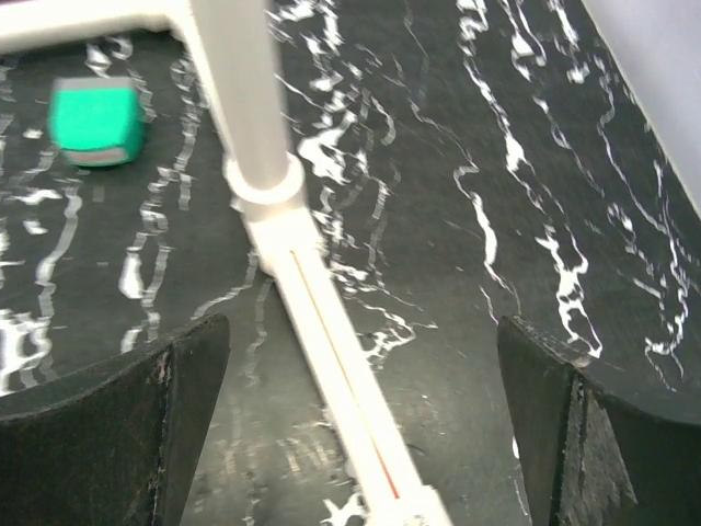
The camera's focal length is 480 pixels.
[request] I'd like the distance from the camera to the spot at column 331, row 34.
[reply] Depth: 35.1 cm.
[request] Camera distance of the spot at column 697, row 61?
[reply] Looks like 31.4 cm.
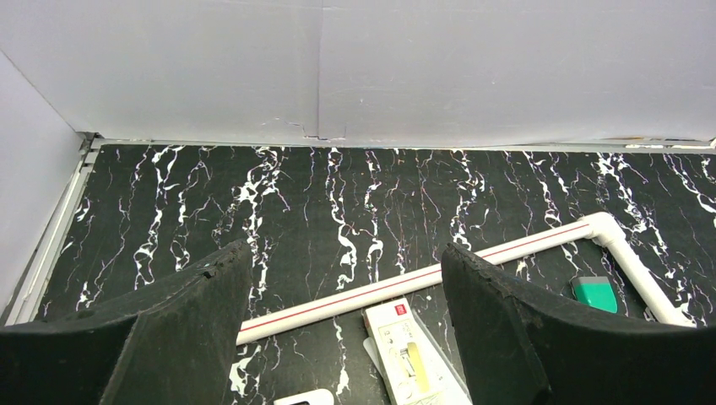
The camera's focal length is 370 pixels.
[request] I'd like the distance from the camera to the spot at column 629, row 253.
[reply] Depth: 51.3 cm.
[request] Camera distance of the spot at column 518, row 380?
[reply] Looks like 8.2 cm.
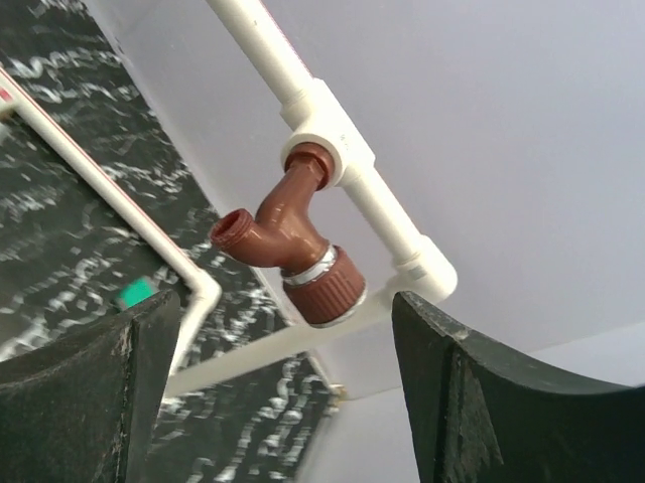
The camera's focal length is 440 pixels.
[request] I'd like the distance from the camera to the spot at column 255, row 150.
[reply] Depth: 73.7 cm.
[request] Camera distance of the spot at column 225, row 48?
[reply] Looks like 68.7 cm.
